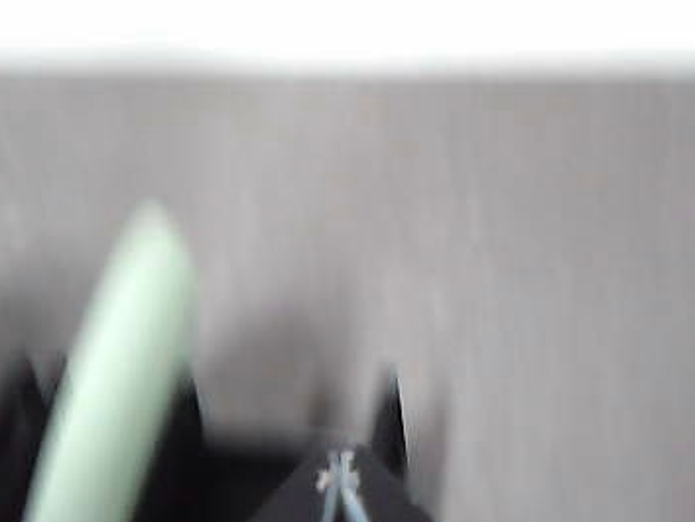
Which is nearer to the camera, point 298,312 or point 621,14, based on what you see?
point 298,312

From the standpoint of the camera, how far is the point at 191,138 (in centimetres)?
73.9

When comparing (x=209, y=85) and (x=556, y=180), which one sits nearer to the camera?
(x=556, y=180)

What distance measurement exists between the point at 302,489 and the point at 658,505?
1.339 ft

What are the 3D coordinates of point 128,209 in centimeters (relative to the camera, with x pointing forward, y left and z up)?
(68.8, 16.9, 4.0)

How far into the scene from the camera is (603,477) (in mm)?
483

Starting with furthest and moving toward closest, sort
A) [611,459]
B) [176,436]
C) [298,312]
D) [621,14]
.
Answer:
[621,14], [298,312], [611,459], [176,436]

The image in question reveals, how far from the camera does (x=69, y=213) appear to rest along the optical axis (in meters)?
0.69

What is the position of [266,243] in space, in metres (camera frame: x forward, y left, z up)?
(0.647, 0.059, 0.013)

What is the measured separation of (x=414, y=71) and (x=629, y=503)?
432mm

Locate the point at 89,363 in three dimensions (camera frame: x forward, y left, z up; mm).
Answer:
(328, 96, -38)

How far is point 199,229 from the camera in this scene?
66.5cm

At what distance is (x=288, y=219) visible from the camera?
66.2cm

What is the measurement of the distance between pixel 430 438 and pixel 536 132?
11.62 inches

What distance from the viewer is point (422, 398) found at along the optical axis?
53.4cm

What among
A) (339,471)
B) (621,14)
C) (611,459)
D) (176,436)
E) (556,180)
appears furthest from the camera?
(621,14)

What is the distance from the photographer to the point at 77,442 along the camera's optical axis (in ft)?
1.06

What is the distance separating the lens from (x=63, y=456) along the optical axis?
32.0 centimetres

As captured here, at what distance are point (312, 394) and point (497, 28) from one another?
0.38 m

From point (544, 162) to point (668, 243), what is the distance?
117 mm

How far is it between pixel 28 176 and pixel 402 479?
0.42 metres

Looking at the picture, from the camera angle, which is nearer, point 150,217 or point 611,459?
point 611,459

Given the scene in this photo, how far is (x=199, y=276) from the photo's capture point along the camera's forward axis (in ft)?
2.06
